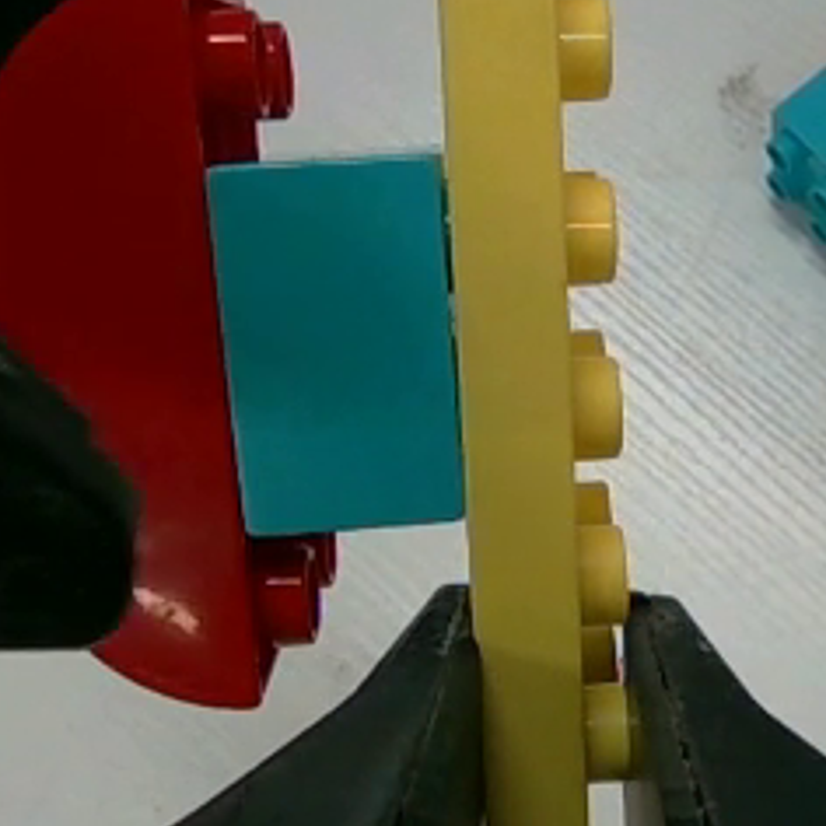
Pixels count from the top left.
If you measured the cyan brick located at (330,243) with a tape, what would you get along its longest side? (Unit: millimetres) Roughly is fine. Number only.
31
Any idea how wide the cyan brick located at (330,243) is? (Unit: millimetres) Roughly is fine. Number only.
19
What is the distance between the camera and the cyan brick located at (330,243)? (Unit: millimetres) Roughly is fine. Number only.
114
